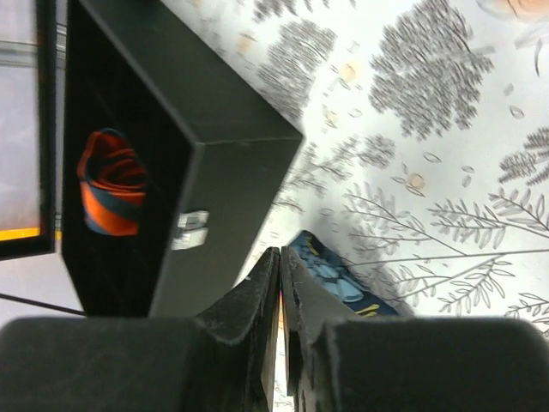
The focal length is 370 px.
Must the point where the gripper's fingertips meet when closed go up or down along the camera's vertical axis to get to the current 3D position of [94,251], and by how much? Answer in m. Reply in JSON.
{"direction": "down", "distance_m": 0.033}

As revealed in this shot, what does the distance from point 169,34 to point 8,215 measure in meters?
0.472

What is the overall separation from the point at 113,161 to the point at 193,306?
0.143 metres

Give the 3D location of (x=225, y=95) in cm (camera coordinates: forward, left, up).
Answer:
(24.0, 3.2, 7.1)

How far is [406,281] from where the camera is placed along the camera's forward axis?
0.199m

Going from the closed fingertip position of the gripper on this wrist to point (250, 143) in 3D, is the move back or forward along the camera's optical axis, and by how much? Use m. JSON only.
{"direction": "forward", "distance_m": 0.062}

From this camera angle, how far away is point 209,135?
0.198 m

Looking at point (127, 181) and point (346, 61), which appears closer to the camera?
point (346, 61)

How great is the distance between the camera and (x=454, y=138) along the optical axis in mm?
169

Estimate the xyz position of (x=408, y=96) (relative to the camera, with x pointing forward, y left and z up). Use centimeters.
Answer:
(18.2, -6.7, 5.4)

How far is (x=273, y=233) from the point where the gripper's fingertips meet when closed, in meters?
0.128

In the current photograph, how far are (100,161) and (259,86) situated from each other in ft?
0.508

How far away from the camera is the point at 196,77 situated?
24.4 centimetres

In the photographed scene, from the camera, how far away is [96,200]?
0.309m

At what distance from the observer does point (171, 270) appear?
25.0 cm

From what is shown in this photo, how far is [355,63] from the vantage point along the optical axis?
0.663ft

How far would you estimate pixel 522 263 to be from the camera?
15.5 cm

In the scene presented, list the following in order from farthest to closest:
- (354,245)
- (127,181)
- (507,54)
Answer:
(127,181) > (354,245) > (507,54)

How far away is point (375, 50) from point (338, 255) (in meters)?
0.120

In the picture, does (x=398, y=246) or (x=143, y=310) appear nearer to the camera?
(x=398, y=246)

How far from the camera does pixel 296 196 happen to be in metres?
0.253

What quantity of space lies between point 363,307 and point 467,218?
7.3cm

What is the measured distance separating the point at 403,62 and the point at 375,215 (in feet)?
0.264

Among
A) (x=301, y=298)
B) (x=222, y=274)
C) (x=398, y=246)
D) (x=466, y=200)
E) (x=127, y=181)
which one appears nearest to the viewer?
(x=301, y=298)

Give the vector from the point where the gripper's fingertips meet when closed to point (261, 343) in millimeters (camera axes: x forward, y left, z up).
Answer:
(-65, 5, -11)

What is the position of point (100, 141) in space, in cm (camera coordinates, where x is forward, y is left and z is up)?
(32.6, 15.1, 5.6)

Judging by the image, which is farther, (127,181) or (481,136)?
(127,181)
